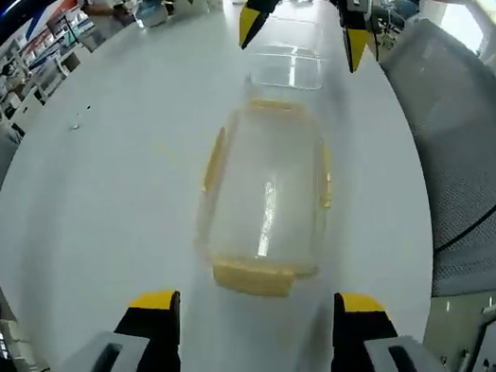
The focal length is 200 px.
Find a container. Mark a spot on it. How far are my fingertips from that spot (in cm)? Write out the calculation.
Where the fingertips would meet: at (255, 278), depth ≈ 12.4 cm
Container: at (267, 184), depth ≈ 18.7 cm
Ahead = object depth - fingertip depth = 18.7 - 12.4 = 6.3 cm
Right of the fingertips ≈ 1.0 cm
Down from the fingertips ≈ -6.6 cm
Straight-line distance = √(ahead² + right² + down²) = √(6.3² + 1.0² + (-6.6)²) = 9.2 cm
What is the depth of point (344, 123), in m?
0.216
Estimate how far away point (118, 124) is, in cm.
24.0
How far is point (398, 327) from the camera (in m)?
0.128
